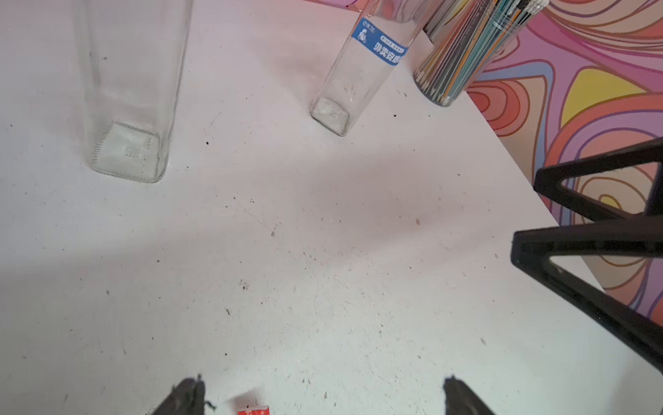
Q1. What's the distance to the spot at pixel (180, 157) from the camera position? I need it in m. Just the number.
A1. 0.292

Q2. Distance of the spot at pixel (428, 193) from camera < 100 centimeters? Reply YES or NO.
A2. YES

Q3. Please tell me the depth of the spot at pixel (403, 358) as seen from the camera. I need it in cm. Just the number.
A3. 30.1

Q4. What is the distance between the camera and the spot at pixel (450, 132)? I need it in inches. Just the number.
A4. 21.6

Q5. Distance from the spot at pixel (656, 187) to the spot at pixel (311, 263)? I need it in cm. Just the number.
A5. 24.1

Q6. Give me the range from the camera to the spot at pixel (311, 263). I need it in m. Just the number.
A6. 0.303

